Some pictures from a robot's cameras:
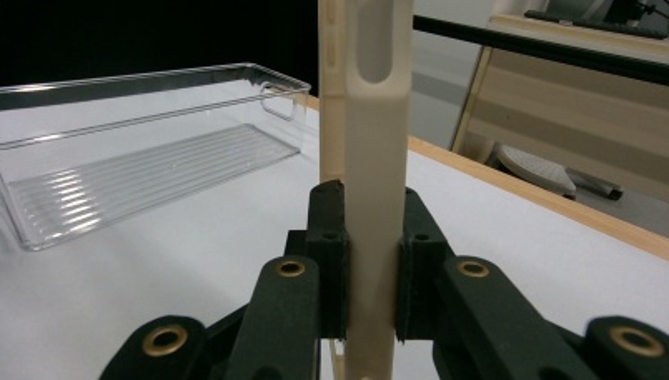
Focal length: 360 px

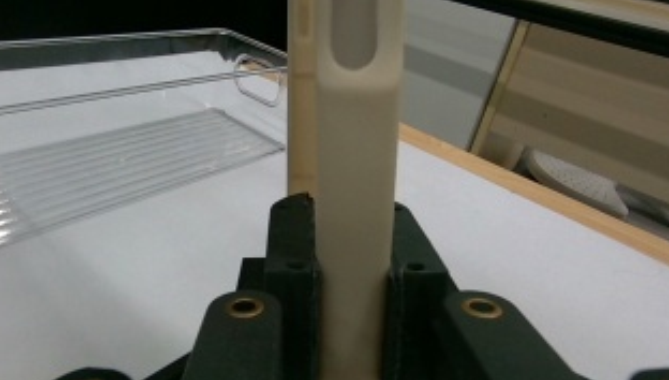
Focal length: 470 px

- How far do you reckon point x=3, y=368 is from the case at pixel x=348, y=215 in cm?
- Roughly 18.0 centimeters
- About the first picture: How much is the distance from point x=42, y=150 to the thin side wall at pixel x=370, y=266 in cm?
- Roughly 24.6 centimeters
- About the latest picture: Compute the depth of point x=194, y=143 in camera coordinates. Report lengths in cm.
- Roughly 34.0 centimeters
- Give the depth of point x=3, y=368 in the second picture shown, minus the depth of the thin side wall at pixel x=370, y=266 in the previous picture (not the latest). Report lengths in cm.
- 9.5 centimeters
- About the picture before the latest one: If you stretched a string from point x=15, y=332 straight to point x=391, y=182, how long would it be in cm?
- Roughly 21.9 centimeters
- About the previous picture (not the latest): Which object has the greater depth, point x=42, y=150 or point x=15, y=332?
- Point x=42, y=150
